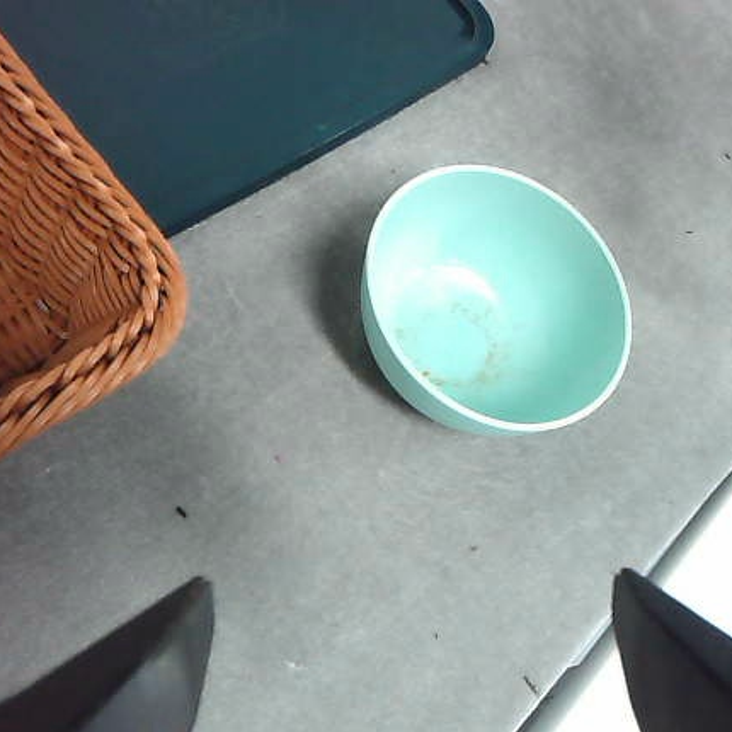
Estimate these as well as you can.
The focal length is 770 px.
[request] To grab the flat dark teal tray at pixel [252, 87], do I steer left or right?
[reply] left
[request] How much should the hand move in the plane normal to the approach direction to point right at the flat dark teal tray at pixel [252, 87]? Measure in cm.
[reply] left by 7.8 cm, up by 8.5 cm
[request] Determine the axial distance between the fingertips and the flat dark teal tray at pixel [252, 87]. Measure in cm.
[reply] 29.1 cm
